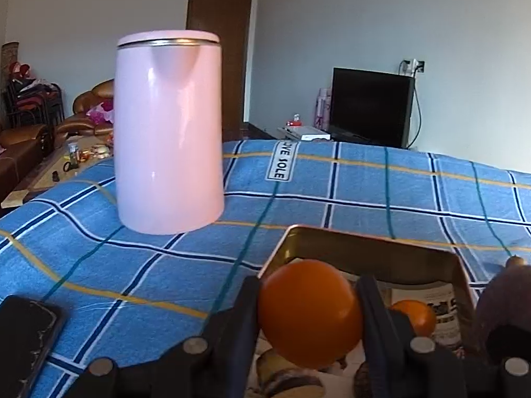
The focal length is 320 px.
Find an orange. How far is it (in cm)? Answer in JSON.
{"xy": [307, 305], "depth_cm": 9.7}
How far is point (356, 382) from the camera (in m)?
0.170
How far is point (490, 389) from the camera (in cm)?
6.2
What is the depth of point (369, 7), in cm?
192.4
